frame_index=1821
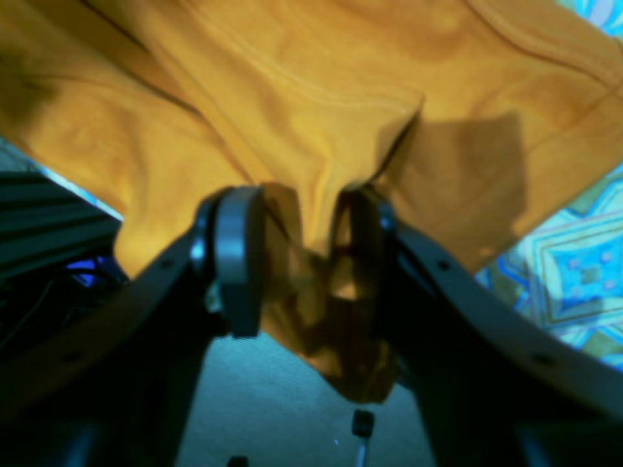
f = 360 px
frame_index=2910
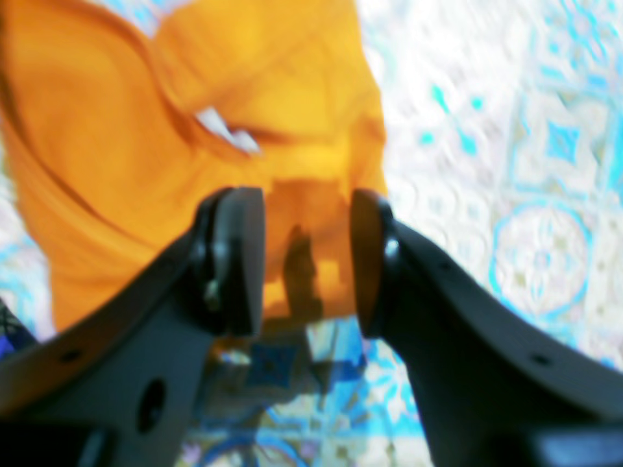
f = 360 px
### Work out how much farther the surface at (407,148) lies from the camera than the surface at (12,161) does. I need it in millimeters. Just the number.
58

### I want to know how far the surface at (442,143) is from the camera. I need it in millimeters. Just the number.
244

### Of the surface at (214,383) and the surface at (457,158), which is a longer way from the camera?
surface at (457,158)

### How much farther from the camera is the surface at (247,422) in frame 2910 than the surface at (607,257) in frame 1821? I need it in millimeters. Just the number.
55

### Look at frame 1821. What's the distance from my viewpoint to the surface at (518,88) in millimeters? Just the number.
125

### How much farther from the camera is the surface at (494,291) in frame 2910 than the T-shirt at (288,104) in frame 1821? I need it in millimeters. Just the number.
126

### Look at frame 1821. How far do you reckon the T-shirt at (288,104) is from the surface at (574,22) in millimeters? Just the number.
102

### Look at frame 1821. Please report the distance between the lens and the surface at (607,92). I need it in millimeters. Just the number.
114

